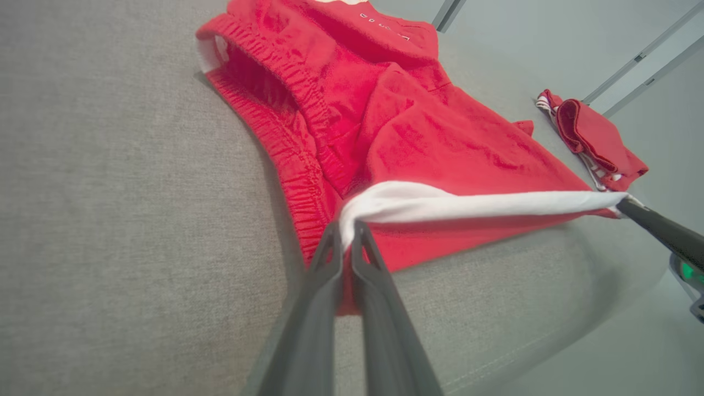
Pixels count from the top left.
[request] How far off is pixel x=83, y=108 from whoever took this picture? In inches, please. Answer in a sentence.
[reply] Along the camera's viewing axis, pixel x=83, y=108 is 5.2 inches out.
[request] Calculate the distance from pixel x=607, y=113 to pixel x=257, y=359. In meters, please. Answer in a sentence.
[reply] The Euclidean distance from pixel x=607, y=113 to pixel x=257, y=359 measures 1.607 meters.
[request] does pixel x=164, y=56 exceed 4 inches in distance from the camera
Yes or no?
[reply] yes
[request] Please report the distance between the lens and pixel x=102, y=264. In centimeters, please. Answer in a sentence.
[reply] The distance between the lens and pixel x=102, y=264 is 10.8 centimeters.
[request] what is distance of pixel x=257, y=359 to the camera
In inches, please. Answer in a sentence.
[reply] Pixel x=257, y=359 has a depth from the camera of 4.7 inches.
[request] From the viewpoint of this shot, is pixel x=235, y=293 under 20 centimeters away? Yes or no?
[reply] yes
